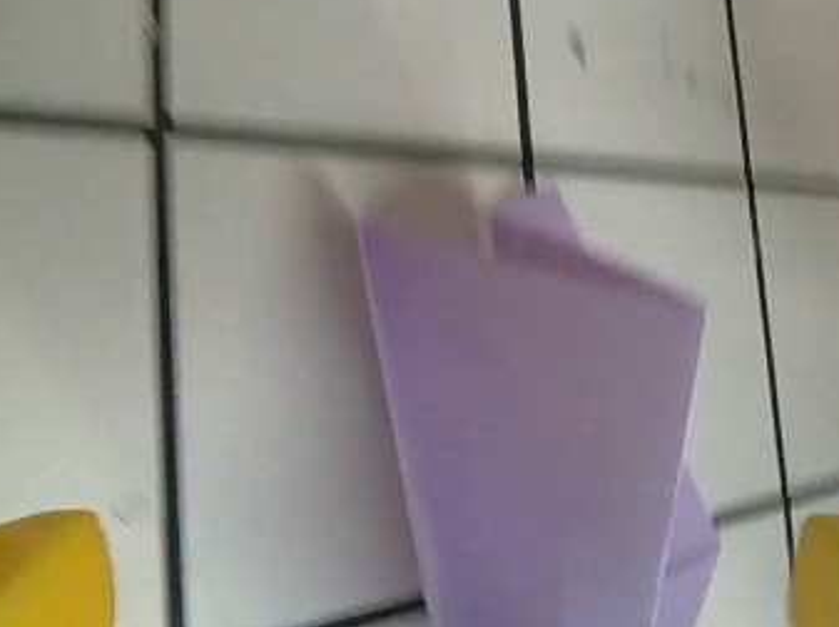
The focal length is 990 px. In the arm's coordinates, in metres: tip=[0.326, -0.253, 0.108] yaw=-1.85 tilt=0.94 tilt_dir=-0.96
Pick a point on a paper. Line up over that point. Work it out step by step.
Paper: pixel (541, 366)
Spot straight below the gripper: (59, 500)
Error right in the picture ≈ 0.076 m
Error up in the picture ≈ 0.024 m
Picture right, in the arm's axes = (cos(yaw), sin(yaw)) = (cos(-1.85), sin(-1.85)) = (-0.276, -0.961)
Picture up, in the arm's axes = (-sin(yaw), cos(yaw)) = (0.961, -0.276)
Move = error right × picture right + error up × picture up = 0.076 × (-0.276, -0.961) + 0.024 × (0.961, -0.276) = (0.002, -0.080) m
Target = tip + move = (0.326, -0.253) + (0.002, -0.080) = (0.328, -0.333) m
Distance to move = √(0.002² + (-0.080)²) = 0.080 m
Already lined up (within 0.02 m)? 0.080 ≥ 0.02, so no
